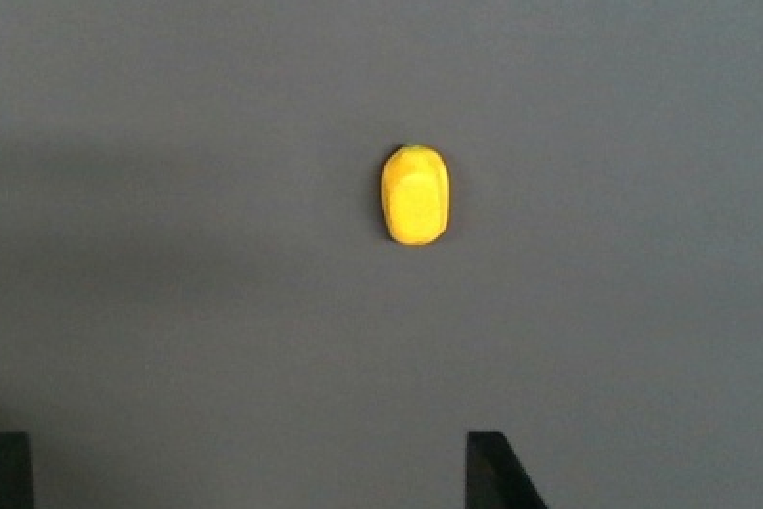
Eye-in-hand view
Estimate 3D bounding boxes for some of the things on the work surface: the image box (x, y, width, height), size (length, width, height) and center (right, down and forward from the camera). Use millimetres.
yellow computer mouse: [381, 145, 68, 100], [72, 47, 42], [24, -49, 574] mm

